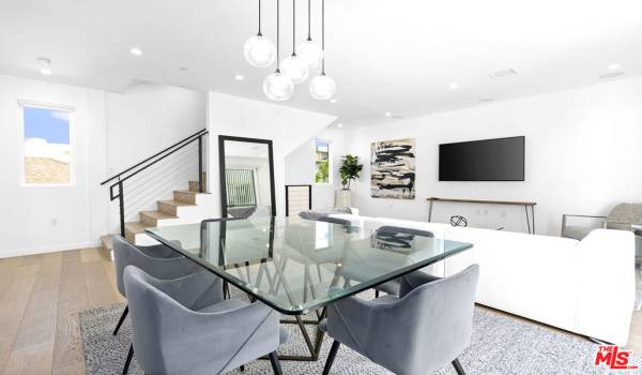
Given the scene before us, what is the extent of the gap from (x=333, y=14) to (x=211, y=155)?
3095mm

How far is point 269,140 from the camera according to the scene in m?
5.65

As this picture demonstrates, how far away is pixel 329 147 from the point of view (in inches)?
330

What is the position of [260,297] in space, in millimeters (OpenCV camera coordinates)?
(-207, 376, 1047)

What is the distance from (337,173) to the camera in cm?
846

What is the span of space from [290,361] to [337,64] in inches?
129

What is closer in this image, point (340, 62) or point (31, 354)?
point (31, 354)

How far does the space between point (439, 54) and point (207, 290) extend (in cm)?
340

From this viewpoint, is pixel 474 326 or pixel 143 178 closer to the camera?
pixel 474 326

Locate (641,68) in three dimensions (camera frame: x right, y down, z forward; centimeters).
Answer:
(416, -155, 396)

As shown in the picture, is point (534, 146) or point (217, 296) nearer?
point (217, 296)

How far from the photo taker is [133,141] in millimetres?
5141

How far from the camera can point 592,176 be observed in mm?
4754

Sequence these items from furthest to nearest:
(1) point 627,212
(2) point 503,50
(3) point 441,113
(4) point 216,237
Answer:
(3) point 441,113
(1) point 627,212
(2) point 503,50
(4) point 216,237

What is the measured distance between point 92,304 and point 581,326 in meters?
3.85

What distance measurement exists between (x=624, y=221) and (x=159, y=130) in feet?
23.7

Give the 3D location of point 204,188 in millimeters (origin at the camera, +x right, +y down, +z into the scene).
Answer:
(-2038, 9, 5363)

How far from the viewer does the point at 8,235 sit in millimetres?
4195

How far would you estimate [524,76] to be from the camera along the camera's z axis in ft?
14.0

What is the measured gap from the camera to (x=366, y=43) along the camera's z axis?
3221 mm

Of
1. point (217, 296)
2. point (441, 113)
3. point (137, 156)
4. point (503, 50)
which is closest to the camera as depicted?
point (217, 296)

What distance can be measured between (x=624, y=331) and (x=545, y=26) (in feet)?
8.49

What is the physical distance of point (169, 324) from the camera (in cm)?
104
